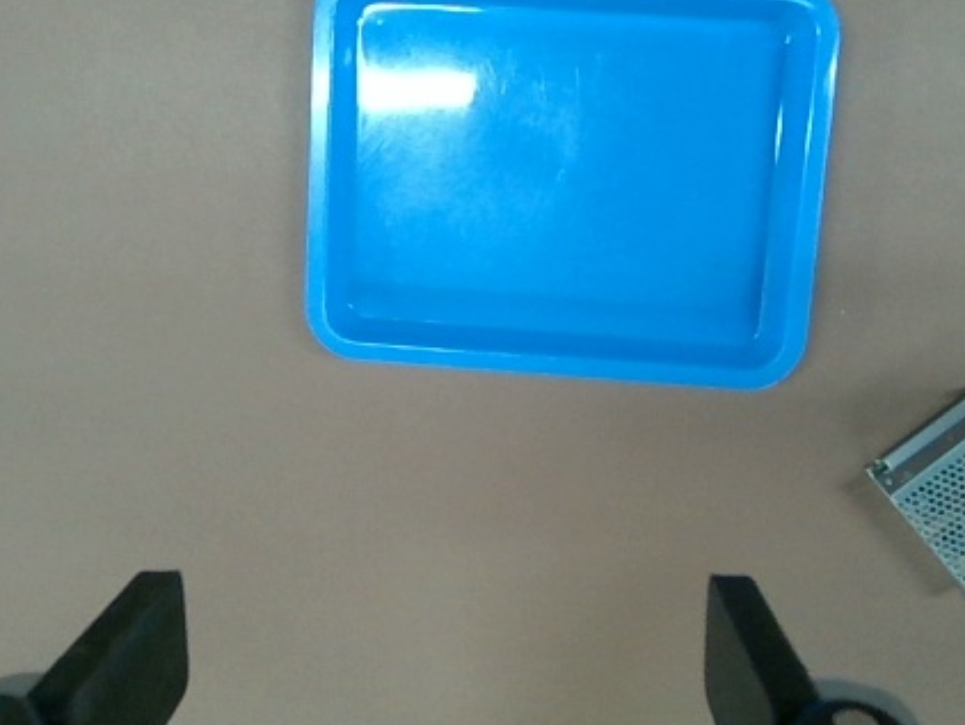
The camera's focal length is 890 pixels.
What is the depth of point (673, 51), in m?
0.59
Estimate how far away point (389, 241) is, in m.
0.62
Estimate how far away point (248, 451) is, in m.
0.65
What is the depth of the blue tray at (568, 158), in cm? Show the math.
Physical span: about 33.6 cm
Edges: (311, 157), (823, 185)
Span in pixels = sqrt((823 - 311)^2 + (185 - 157)^2) = 513 px
Distance = focal length * physical span / span in pixels = 890 * 33.6 / 513 = 58.3 cm
